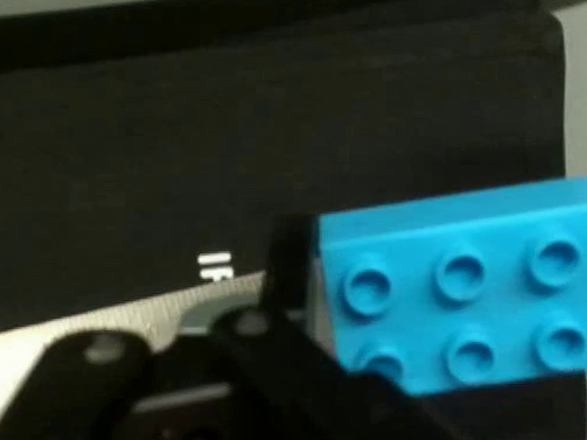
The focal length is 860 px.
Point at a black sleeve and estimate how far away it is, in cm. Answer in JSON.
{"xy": [128, 128], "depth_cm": 22.1}
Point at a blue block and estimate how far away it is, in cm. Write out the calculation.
Pixel: (505, 314)
Endpoints: (490, 189), (518, 380)
Span in pixels = √((518 − 490)² + (380 − 189)²) = 193 px
Physical span ≈ 3.7 cm
Distance = focal length × physical span / span in pixels = 860 × 3.7 / 193 = 16.5 cm
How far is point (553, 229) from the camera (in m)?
0.157
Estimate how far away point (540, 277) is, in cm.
15.6
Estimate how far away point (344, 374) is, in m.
0.100
